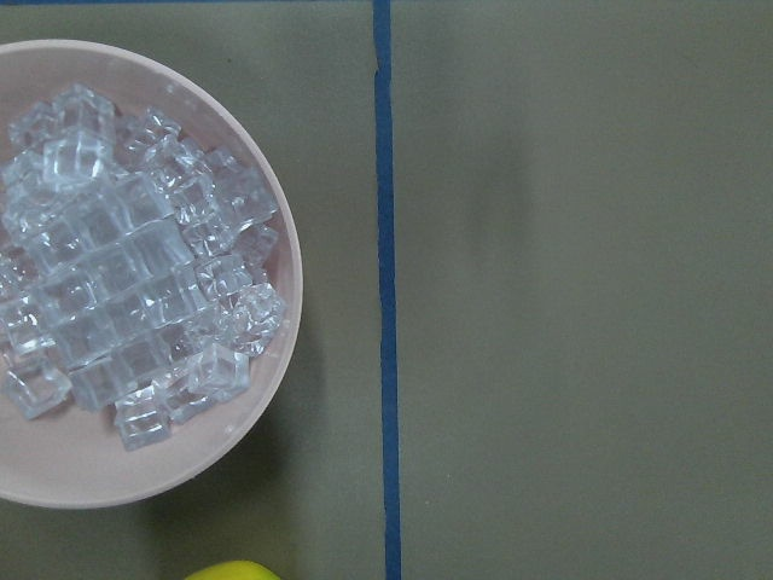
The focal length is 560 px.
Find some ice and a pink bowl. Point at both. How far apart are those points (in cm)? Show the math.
Ice: at (36, 386), depth ≈ 29.3 cm
Pink bowl: at (63, 459), depth ≈ 28.1 cm
Offset across the image ≈ 4.1 cm
Depth offset = 29.3 − 28.1 = 1.2 cm
Distance = √(offset across the image² + depth offset²) = √(4.1² + 1.2²) = 4.3 cm
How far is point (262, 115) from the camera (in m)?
0.329
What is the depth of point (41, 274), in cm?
28.3
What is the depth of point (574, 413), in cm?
35.5
